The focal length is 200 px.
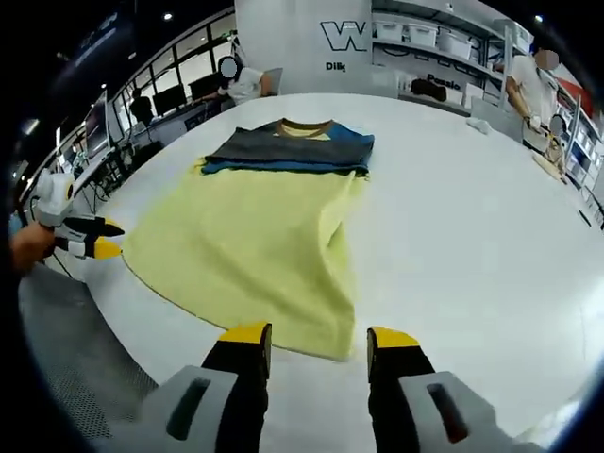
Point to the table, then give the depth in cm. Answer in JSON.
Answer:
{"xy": [471, 226], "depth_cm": 19.4}

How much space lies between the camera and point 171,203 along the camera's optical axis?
0.868 ft

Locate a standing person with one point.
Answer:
[533, 85]

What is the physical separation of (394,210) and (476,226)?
0.12 metres

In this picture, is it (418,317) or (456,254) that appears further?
(456,254)

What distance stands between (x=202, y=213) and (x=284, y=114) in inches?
19.19

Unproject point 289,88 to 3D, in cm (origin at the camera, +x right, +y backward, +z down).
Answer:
(-32.9, -213.3, -200.6)

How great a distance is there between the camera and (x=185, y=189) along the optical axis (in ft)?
0.94

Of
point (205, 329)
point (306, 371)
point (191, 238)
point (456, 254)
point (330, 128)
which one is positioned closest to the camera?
point (306, 371)

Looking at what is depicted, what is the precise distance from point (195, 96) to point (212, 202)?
12.666 ft

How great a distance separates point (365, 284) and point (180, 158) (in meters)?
0.54

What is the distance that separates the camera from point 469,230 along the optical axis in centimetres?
19.0

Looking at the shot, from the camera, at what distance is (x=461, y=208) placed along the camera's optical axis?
217 millimetres

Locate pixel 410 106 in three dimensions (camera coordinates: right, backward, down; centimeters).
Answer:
(42.5, -66.5, -57.6)

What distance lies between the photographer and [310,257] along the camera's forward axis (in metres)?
0.17

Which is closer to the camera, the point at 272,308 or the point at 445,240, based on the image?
the point at 272,308

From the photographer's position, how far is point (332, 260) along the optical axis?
0.18m

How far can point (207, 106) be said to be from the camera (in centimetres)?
165.8

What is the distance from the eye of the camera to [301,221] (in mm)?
213
